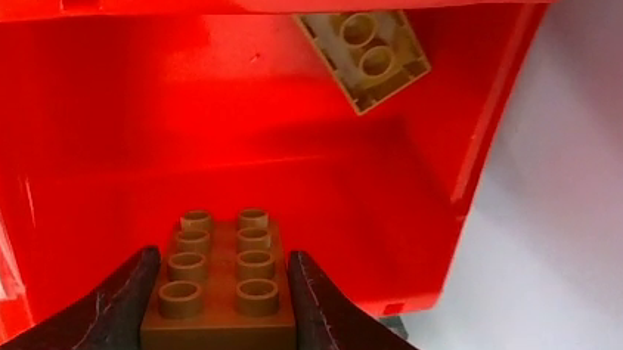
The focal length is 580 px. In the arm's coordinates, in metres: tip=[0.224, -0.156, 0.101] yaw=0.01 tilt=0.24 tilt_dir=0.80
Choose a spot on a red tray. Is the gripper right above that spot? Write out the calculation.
Red tray: pixel (202, 104)
Where the gripper would land: (221, 253)
Gap right in the picture ≈ 0.004 m
Gap up in the picture ≈ -0.007 m, after correcting for the viewing angle (in raw pixels, the point is above the landing spot)
Picture right, in the arm's axes = (cos(yaw), sin(yaw)) = (cos(0.01), sin(0.01)) = (1.000, 0.010)
Picture up, in the arm's axes = (-sin(yaw), cos(yaw)) = (-0.010, 1.000)
Move = gap right * picture right + gap up * picture up = 0.004 * (1.000, 0.010) + (-0.007) * (-0.010, 1.000) = (0.004, -0.007) m
Target = tip + move = (0.224, -0.156) + (0.004, -0.007) = (0.228, -0.163) m
Length of the move = sqrt(0.004^2 + (-0.007)^2) = 0.008 m
Lined up (within 0.02 m)? 0.008 < 0.02, so yes
